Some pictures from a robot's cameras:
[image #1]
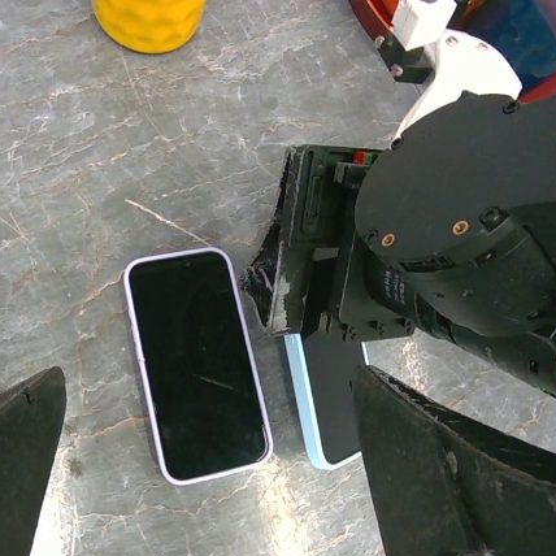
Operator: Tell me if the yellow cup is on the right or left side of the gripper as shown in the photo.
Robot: left
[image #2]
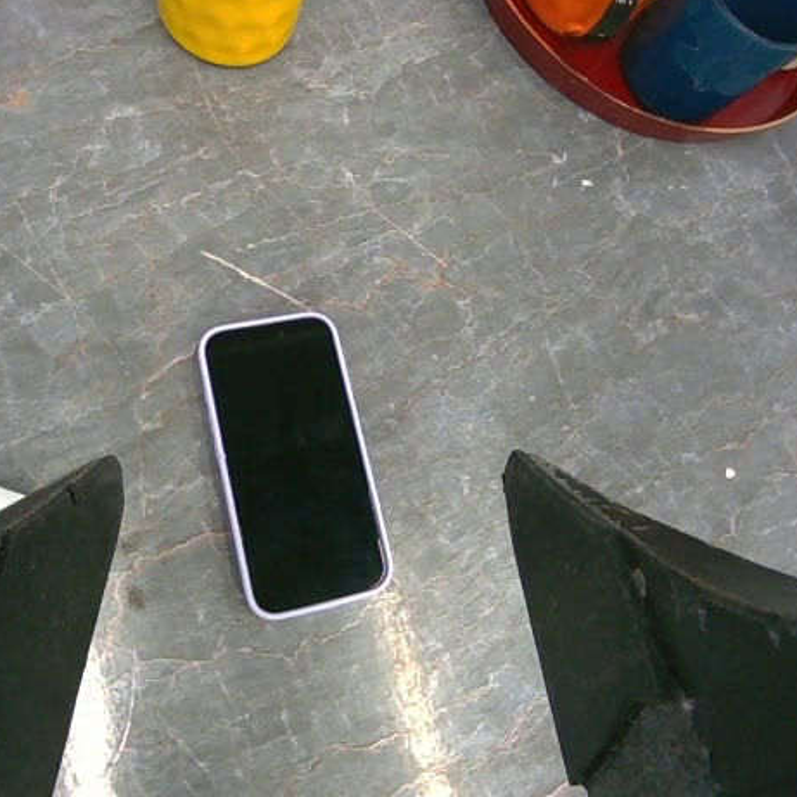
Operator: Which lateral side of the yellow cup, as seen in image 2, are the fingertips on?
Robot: right
